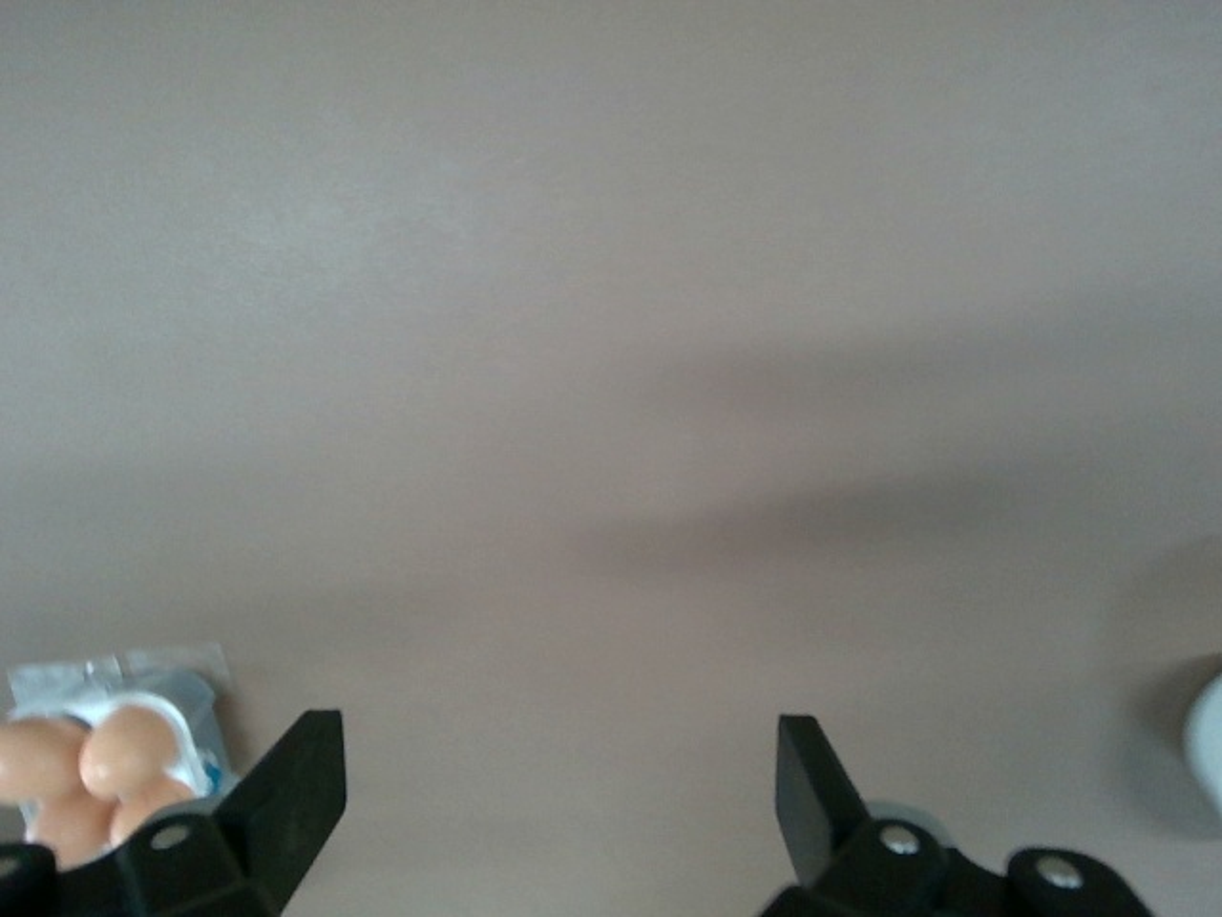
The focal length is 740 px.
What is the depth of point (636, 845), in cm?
43.6
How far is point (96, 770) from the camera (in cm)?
37.7
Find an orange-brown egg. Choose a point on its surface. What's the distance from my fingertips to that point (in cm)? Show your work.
Where the fingertips would meet: at (566, 730), depth ≈ 16.4 cm
Orange-brown egg: at (128, 749), depth ≈ 37.8 cm
Ahead = object depth - fingertip depth = 37.8 - 16.4 = 21.4 cm
Right of the fingertips ≈ -24.1 cm
Down from the fingertips ≈ 8.9 cm
Distance = √(ahead² + right² + down²) = √(21.4² + (-24.1)² + 8.9²) = 33.4 cm
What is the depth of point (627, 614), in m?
0.400
